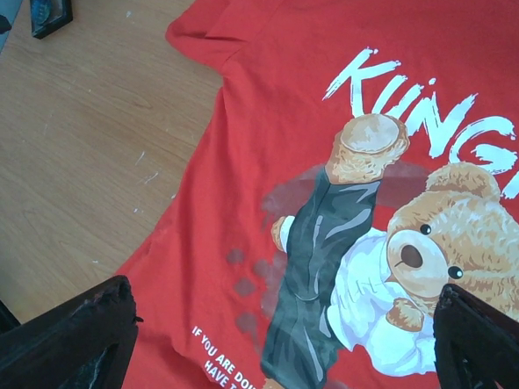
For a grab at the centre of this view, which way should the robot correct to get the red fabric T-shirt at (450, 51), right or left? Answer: right
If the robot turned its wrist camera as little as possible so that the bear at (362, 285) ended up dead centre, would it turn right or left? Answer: right
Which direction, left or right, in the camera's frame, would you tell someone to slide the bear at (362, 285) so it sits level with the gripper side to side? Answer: left
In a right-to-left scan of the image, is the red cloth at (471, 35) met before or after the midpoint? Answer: before
